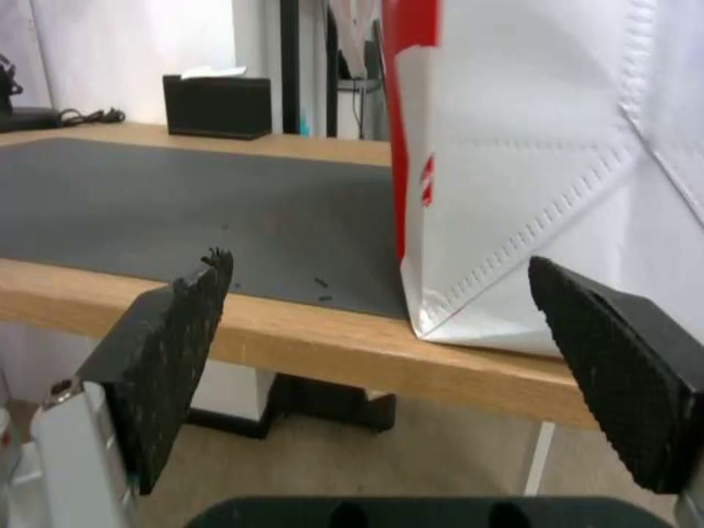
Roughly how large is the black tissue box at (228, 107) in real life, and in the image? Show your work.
Physical size ≈ 22.9 cm
Edge pixels: (165, 105), (270, 109)
Size in the image = √((270 − 165)² + (109 − 105)²) = 105 px
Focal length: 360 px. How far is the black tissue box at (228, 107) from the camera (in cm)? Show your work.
Depth = focal length × physical size / size in the image = 360 × 22.9 / 105 = 78.5 cm
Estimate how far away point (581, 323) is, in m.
0.101
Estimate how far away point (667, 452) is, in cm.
7.4
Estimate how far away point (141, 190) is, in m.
0.491
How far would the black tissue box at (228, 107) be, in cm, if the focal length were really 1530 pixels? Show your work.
Depth = focal length × physical size / size in the image = 1530 × 22.9 / 105 = 333.7 cm
